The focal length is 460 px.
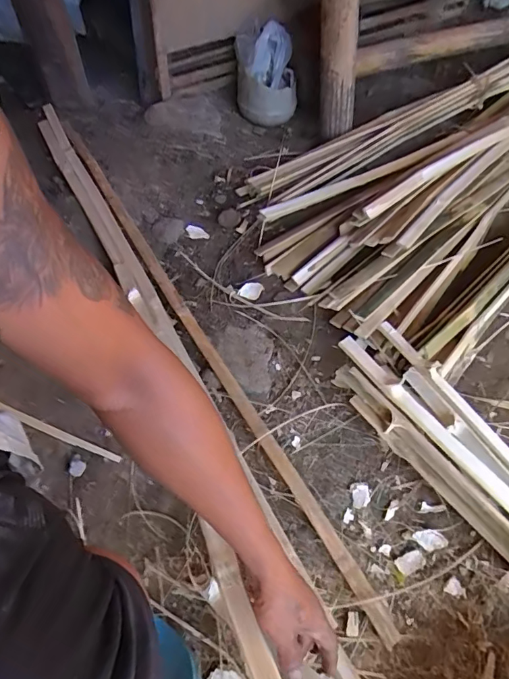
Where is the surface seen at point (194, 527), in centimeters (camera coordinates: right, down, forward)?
(-8.4, 26.0, 63.3)

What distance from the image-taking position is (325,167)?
3.450ft

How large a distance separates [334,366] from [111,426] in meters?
0.49

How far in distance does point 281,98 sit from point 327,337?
0.69 meters

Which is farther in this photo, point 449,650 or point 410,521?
point 410,521

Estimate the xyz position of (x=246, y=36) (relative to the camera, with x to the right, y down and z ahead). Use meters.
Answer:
(-0.021, -0.756, 1.142)

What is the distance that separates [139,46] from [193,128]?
219mm

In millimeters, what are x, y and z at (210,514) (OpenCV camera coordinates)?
(-40, 161, 419)

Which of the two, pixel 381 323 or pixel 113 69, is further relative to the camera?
pixel 113 69

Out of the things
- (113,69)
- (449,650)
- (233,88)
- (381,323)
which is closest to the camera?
(449,650)

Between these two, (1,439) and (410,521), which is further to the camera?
(410,521)

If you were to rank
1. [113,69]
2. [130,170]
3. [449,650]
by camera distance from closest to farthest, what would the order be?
[449,650], [130,170], [113,69]

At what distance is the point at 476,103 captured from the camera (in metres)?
1.30

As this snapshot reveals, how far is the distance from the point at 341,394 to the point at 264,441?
0.16 metres

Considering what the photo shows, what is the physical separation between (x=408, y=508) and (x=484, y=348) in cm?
34.9

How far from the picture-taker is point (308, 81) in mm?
1110

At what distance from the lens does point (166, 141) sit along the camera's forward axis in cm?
111.5

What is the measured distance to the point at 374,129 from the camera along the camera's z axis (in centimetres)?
109.9

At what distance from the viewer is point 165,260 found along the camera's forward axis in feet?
3.05

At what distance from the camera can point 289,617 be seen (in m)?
0.45

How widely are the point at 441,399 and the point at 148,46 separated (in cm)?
104.8

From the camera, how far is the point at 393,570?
61.0cm

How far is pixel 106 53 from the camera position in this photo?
4.697 ft
